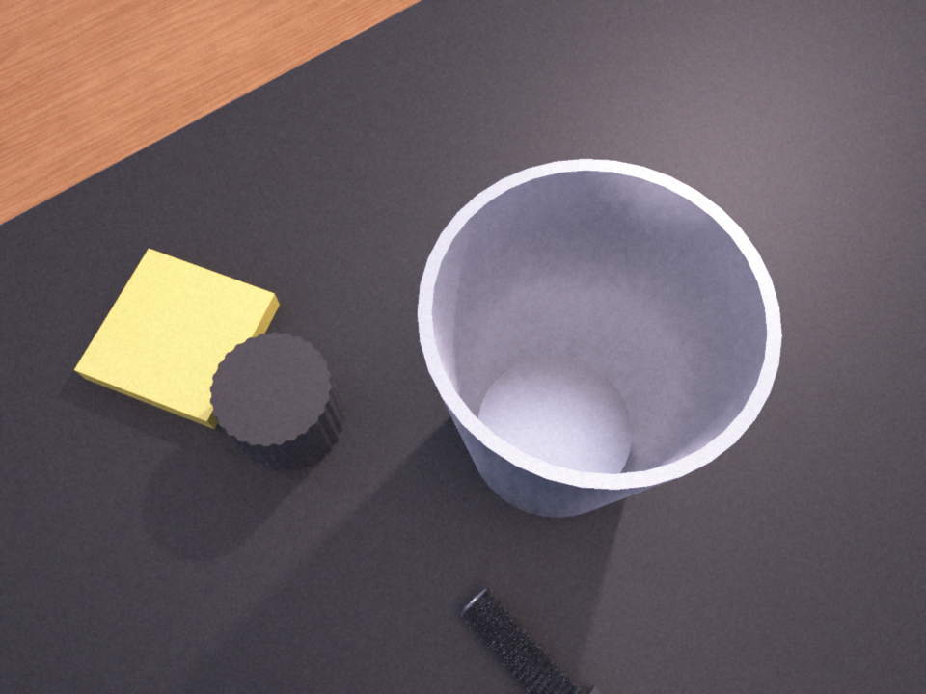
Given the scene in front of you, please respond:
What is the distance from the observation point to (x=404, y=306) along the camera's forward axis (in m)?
0.27

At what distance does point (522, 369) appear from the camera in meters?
0.26

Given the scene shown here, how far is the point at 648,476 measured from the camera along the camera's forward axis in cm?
15.9

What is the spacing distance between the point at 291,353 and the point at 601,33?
18.5 cm

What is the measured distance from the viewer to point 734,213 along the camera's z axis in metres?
0.29

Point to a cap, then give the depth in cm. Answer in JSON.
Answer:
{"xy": [278, 401], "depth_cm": 22.9}

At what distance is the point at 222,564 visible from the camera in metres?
0.24

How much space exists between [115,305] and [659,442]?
178mm

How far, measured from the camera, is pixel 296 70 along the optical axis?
0.31 meters

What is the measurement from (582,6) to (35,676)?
11.90 inches

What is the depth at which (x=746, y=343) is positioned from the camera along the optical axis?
18.0cm

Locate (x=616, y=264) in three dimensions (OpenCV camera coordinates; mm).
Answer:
(41, -22, 215)

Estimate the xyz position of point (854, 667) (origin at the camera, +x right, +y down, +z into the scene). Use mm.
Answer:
(112, 91, 230)

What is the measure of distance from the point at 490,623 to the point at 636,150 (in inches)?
6.95

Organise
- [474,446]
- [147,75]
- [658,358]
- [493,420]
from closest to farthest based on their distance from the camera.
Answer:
1. [474,446]
2. [658,358]
3. [493,420]
4. [147,75]

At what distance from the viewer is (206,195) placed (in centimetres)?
29.0

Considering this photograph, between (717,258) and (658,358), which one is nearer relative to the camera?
(717,258)

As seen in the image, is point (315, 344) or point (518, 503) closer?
point (518, 503)
